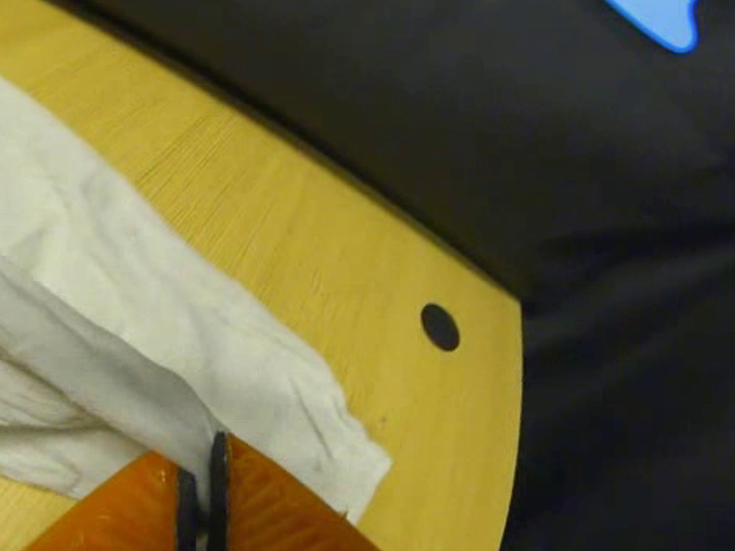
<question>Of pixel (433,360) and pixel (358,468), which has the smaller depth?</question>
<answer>Pixel (358,468) is closer.</answer>
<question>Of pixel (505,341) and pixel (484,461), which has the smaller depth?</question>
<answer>Pixel (484,461) is closer.</answer>
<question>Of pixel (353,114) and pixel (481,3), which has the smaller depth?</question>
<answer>Pixel (481,3) is closer.</answer>
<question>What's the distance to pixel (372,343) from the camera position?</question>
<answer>It's 42.2cm away.</answer>
